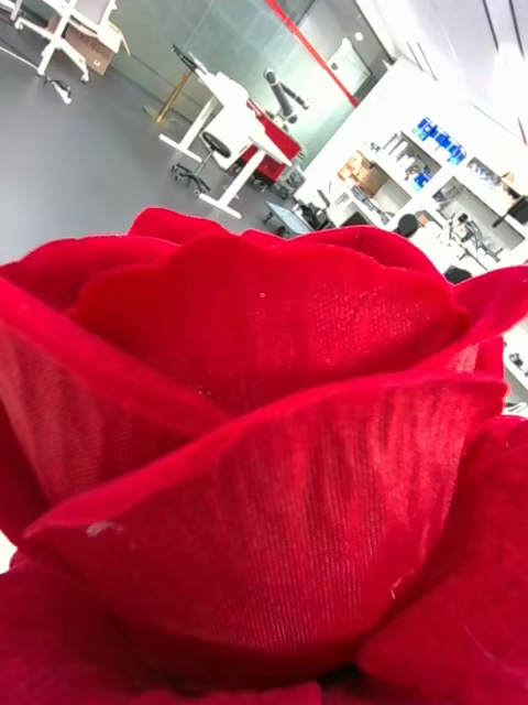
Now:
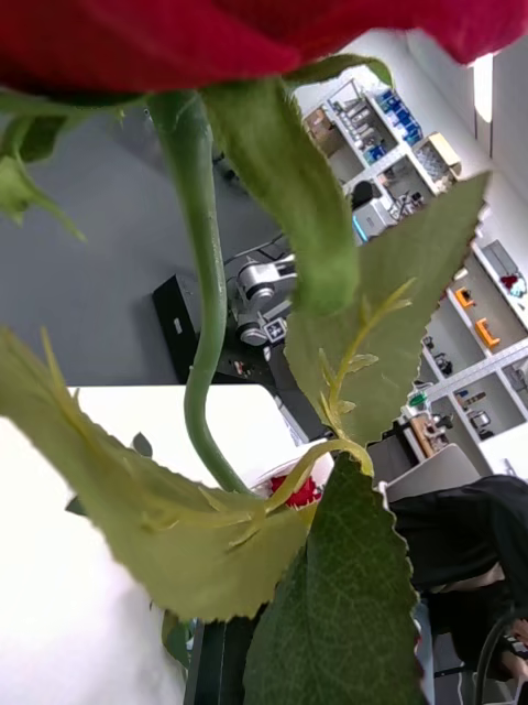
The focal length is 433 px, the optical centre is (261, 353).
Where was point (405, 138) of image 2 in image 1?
[448, 159]
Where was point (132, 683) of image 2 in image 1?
out of view
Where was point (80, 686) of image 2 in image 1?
out of view
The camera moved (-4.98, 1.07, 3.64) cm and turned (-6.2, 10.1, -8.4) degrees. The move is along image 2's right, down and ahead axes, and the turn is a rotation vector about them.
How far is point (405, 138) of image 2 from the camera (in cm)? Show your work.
In image 1: (448, 159)
Lens distortion: small
Corrected for the turn = (448, 159) rotated by (6.2, -10.1, 8.4) degrees = (399, 139)
Shift in x = 399 − 405 = -6 px, too small to triangulate
Depth by eye ≈ 505.0 cm
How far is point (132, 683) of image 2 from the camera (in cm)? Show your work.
In image 1: out of view, so can't triangulate
Depth by eye ≈ 41.2 cm
